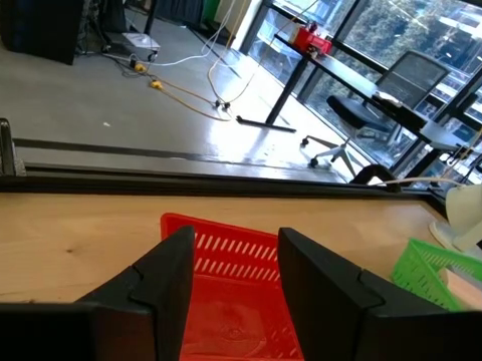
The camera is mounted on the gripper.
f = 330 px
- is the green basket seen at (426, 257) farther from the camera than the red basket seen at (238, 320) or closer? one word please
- farther
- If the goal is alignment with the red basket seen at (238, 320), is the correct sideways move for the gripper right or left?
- right
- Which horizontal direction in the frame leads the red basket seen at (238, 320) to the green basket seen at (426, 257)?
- right
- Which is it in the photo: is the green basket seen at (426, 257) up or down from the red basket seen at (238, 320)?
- up
